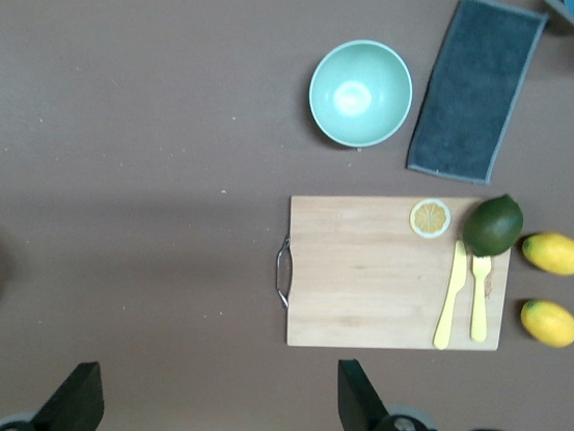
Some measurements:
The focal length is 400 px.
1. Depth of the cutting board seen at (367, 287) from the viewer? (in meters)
0.614m.
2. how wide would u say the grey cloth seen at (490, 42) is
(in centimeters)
12.5cm.
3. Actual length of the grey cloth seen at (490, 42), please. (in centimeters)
24.1cm.
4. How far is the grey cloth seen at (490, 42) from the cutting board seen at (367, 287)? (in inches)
15.2in.
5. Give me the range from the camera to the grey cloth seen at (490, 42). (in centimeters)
54.9cm.
